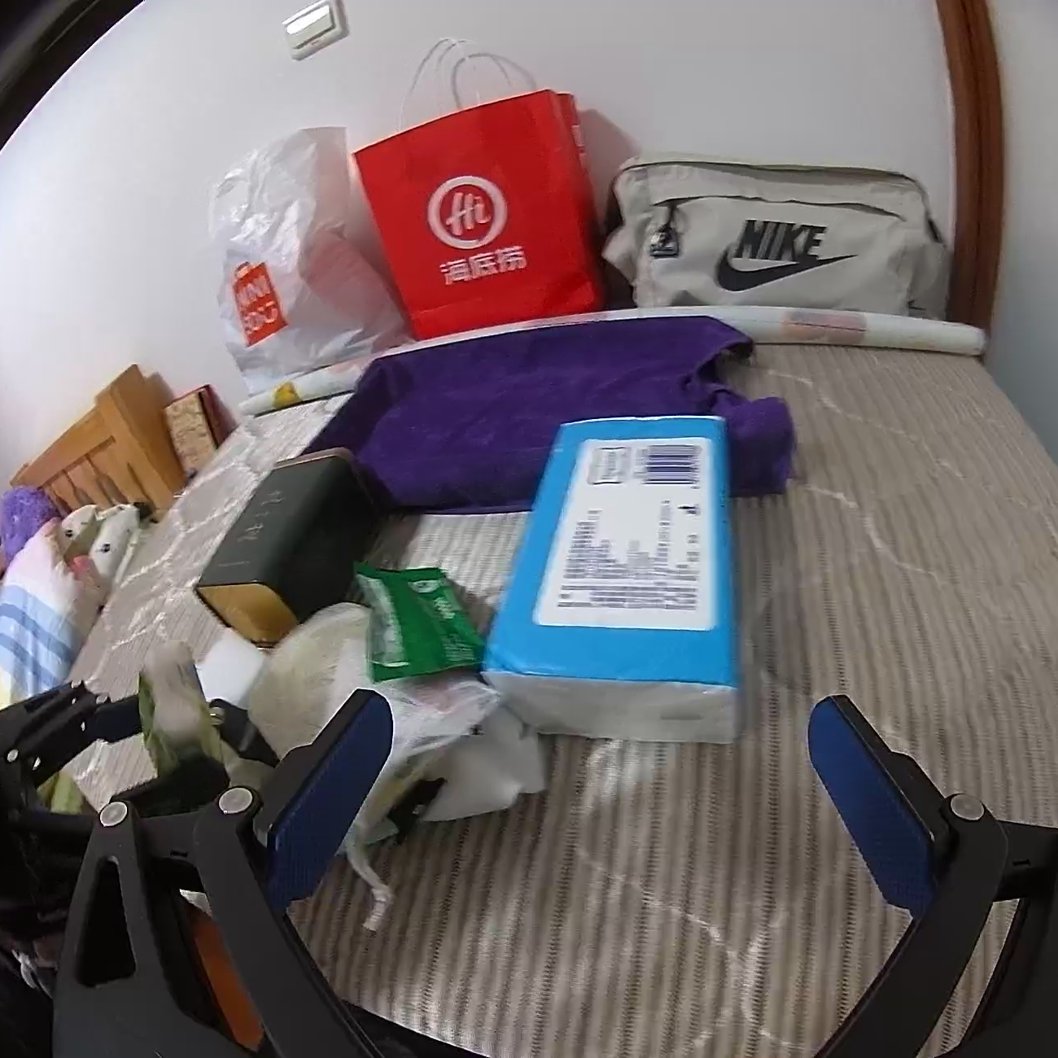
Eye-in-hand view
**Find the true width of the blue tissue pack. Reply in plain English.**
I'd put it at 87 millimeters.

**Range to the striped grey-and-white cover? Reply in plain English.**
The striped grey-and-white cover sits about 157 millimeters away.

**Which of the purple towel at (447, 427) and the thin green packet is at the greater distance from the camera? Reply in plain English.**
It would be the purple towel.

